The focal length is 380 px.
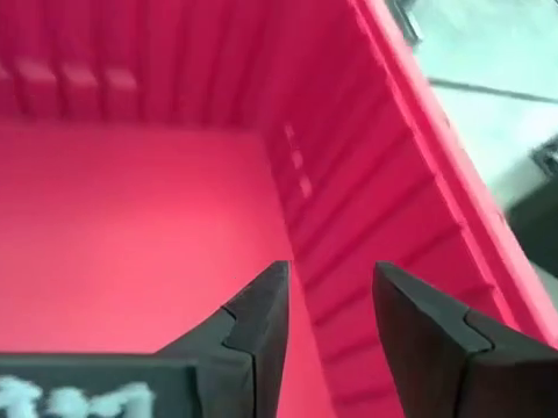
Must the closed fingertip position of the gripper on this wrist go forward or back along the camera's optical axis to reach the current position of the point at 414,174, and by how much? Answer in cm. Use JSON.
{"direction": "forward", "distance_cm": 10.6}

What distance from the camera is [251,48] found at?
0.329 metres

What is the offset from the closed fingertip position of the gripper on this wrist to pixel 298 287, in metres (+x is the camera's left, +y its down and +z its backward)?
(-0.003, 0.053, -0.236)

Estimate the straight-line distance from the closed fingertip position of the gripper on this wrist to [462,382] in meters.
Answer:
0.053

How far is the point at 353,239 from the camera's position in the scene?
27.4 centimetres

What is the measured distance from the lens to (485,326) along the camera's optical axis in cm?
6.4

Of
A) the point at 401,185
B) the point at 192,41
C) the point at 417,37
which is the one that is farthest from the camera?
the point at 417,37

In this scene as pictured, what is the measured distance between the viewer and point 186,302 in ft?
1.007

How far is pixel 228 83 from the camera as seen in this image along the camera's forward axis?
35.8 cm

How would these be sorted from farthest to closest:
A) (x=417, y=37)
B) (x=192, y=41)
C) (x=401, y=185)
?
(x=417, y=37) → (x=192, y=41) → (x=401, y=185)

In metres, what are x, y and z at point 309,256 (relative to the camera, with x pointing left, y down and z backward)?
(-0.028, 0.042, -0.336)

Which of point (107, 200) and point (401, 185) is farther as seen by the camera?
point (107, 200)

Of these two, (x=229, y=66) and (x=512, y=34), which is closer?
(x=229, y=66)

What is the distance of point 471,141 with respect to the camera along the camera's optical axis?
6.668 ft

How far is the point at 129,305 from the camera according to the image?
0.292 metres

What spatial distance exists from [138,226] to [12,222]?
9.2 centimetres

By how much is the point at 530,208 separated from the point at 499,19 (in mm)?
2275

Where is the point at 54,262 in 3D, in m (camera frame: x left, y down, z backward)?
(0.171, 0.041, -0.292)

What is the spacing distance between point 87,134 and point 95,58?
0.077 metres

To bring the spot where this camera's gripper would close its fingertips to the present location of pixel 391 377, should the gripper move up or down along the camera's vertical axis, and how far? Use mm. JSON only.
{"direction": "down", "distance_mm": 91}

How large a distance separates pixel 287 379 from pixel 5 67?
32.9cm

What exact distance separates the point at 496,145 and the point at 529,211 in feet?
2.050

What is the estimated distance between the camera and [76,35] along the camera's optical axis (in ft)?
0.945

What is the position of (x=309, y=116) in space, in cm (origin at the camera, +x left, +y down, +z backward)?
(-2.7, -8.1, -32.8)

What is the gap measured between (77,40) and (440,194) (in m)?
0.284

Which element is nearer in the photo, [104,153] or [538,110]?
[104,153]

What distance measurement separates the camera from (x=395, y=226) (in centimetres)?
23.0
